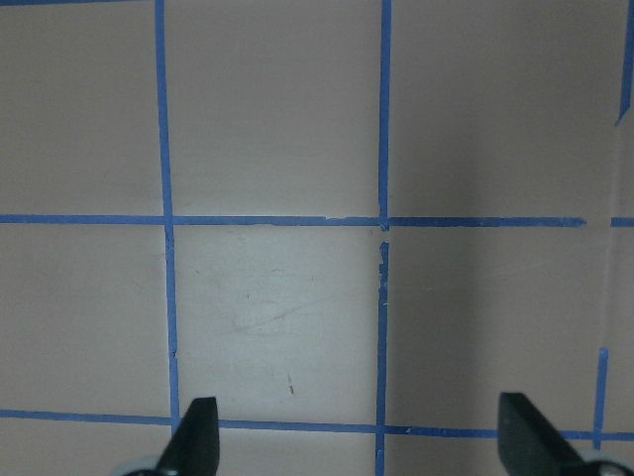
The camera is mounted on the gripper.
- Find the real distance, not the image one, between the surface at column 506, row 219 and the surface at column 495, row 389.
A. 13 centimetres
B. 19 centimetres
C. 26 centimetres
- B.
- Need depth of the surface at column 574, row 445 from the camera.
A. 24 centimetres
B. 108 centimetres
C. 11 centimetres
D. 51 centimetres
- D.
- the depth at the surface at column 527, row 69?
A. 23 centimetres
B. 46 centimetres
- B.
